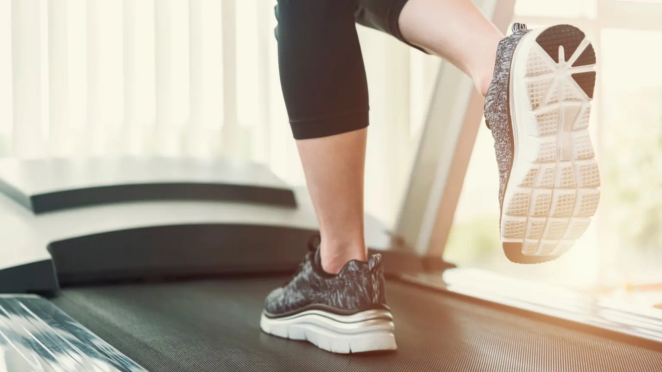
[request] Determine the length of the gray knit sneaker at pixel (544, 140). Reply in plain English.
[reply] Roughly 0.255 m.
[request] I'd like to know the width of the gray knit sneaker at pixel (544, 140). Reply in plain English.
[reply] Best guess: 0.105 m.
